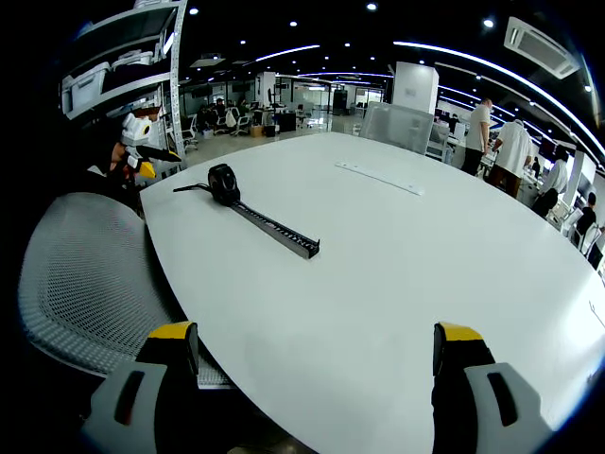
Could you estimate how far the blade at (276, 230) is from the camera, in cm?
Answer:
34.2
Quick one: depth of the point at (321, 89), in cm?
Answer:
539.1
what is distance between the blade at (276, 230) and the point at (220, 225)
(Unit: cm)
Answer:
12.1
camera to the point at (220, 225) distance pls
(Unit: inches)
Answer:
14.5
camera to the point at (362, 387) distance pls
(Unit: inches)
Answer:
6.2
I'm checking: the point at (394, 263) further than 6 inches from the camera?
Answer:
Yes.
